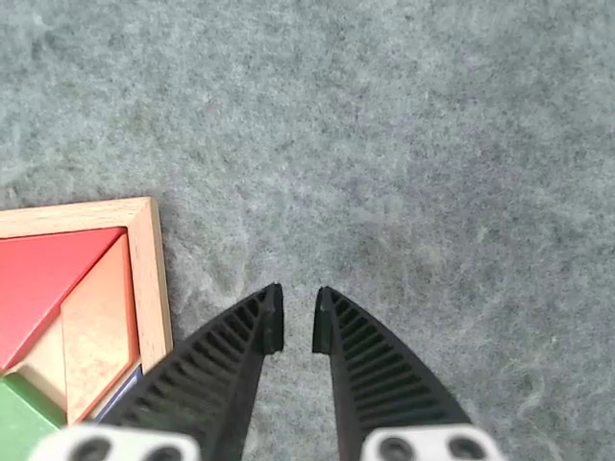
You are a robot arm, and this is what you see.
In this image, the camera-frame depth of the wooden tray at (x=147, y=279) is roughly 16.3 centimeters.
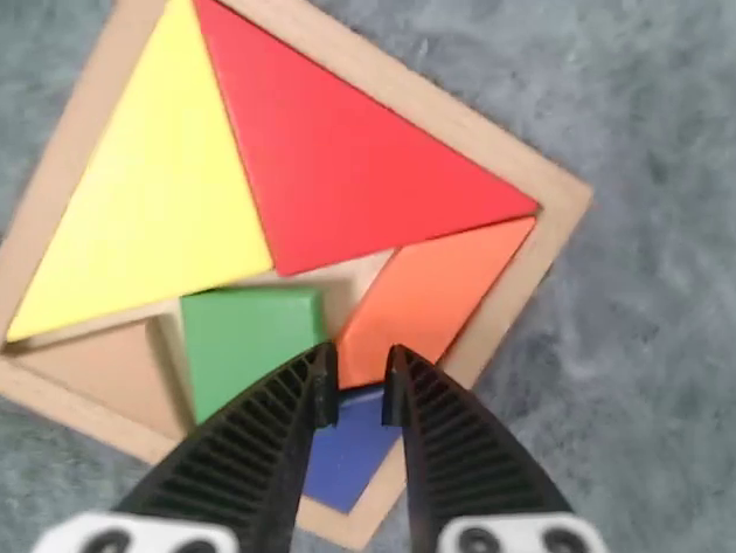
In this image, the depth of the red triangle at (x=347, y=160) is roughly 13.0 centimeters.
